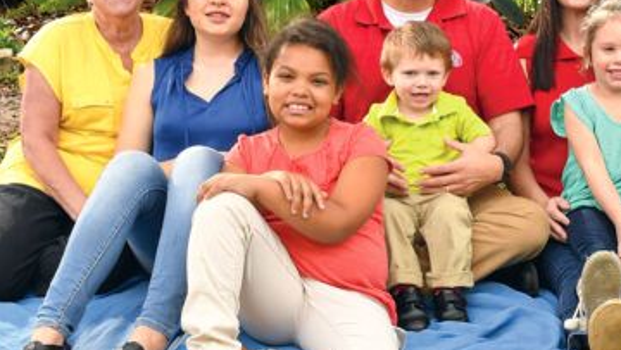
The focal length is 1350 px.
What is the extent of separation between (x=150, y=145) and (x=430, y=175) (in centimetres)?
89

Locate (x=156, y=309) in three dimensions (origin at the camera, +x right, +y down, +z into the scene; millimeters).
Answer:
(-422, 368, 3770)

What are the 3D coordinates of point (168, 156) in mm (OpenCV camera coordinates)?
(-442, -60, 4261)

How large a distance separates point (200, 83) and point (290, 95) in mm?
614

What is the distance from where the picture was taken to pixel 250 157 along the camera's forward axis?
3815 mm

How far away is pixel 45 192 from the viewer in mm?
4373

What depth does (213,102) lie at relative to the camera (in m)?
4.20

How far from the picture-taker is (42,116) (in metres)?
4.36

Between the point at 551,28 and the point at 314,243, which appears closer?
the point at 314,243

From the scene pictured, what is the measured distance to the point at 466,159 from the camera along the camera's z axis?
421cm

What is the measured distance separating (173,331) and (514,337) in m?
0.98

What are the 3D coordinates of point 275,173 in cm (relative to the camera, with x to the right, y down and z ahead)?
(-9, 0, 359)

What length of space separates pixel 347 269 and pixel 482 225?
2.21 ft

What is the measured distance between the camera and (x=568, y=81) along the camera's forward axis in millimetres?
4533

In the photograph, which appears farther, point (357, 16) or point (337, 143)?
point (357, 16)

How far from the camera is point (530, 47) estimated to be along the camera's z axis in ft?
15.2

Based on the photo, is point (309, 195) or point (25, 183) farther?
point (25, 183)

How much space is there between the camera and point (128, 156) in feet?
12.7

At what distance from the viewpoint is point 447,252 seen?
4128 mm

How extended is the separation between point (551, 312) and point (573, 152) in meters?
0.51

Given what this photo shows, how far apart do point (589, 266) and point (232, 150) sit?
106 centimetres
